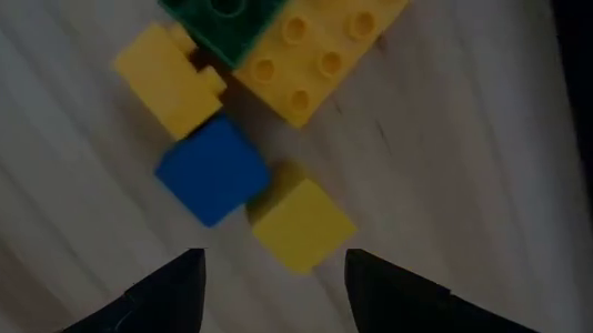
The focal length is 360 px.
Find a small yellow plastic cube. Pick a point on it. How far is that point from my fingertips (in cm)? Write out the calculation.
Where the fingertips would meet: at (279, 263), depth ≈ 10.9 cm
Small yellow plastic cube: at (301, 226), depth ≈ 13.5 cm
Forward = object depth - fingertip depth = 13.5 - 10.9 = 2.6 cm
Right of the fingertips ≈ 1.1 cm
Down from the fingertips ≈ -0.9 cm
Total distance = √(forward² + right² + down²) = √(2.6² + 1.1² + (-0.9)²) = 3.0 cm
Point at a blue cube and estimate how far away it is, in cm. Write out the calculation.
Position in the image: (212, 170)
Edge pixels: (180, 199), (249, 143)
Span in the image = √((249 - 180)² + (199 - 143)²) = 89 px
Physical span ≈ 3.2 cm
Depth = focal length · physical span / span in the image = 360 · 3.2 / 89 = 12.9 cm
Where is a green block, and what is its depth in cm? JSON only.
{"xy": [224, 22], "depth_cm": 11.5}
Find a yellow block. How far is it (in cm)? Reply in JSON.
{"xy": [323, 32], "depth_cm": 11.7}
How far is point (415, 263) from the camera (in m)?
0.178
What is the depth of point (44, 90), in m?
0.142
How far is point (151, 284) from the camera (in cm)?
8.0
